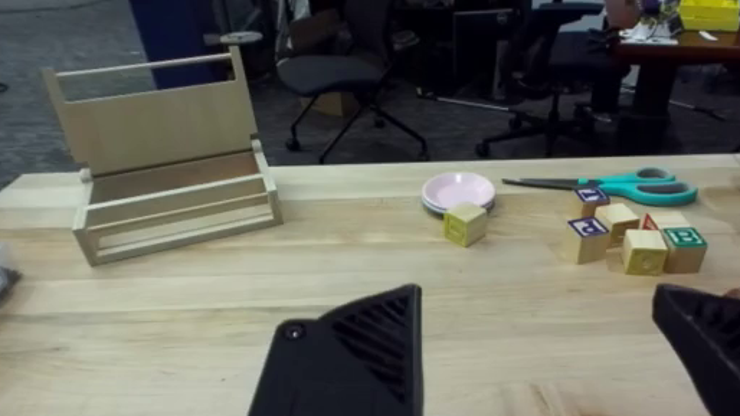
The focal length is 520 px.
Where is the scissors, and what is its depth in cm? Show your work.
Pixel: (650, 184)
Opposite edges: (527, 186), (693, 186)
Size in the image = 693 - 527 = 166 px
Real size ~ 17.9 cm
Distance = focal length * real size / size in the image = 520 * 17.9 / 166 = 56.1 cm
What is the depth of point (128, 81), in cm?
307.4
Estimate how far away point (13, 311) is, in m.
0.451
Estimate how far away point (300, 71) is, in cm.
203.2
